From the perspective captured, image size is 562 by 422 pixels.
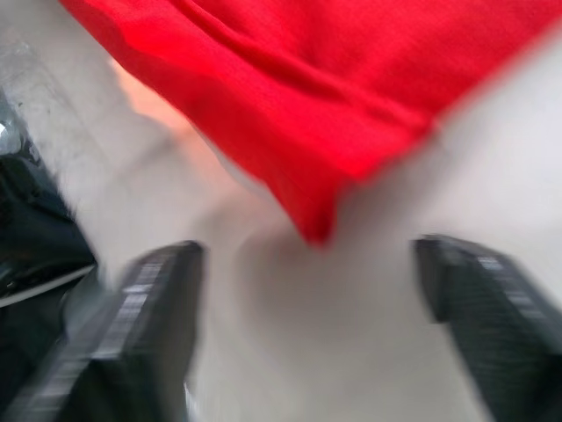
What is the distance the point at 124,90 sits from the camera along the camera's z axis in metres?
0.150

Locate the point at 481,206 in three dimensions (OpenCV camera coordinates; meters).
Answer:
(0.061, -0.001, 0.104)

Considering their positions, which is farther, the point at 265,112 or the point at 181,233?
the point at 181,233

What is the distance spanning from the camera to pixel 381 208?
9.8cm

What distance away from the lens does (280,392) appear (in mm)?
95

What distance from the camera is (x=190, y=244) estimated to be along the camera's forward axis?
0.089 m

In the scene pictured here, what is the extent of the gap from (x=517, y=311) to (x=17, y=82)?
0.674ft

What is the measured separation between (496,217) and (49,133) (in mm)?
176

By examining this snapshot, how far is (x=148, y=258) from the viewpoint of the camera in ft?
0.254

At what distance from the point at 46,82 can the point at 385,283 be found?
0.555 ft

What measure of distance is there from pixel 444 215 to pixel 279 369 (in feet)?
0.221

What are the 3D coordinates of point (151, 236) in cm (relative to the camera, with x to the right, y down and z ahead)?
(-4.8, 1.0, 12.7)

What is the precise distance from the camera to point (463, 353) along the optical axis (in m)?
0.080

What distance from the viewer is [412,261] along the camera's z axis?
0.336 feet

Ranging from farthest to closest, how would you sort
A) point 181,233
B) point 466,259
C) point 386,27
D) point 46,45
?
point 46,45, point 181,233, point 386,27, point 466,259

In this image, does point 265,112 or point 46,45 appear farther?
point 46,45

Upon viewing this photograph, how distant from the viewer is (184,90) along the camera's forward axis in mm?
96

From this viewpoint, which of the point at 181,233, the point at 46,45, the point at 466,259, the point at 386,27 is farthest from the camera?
the point at 46,45

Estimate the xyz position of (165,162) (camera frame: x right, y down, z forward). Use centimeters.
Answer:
(-4.5, -1.9, 13.6)

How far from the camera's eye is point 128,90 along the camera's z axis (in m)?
0.149

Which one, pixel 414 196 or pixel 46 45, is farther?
pixel 46 45

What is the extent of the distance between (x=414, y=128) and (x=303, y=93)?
0.102 ft
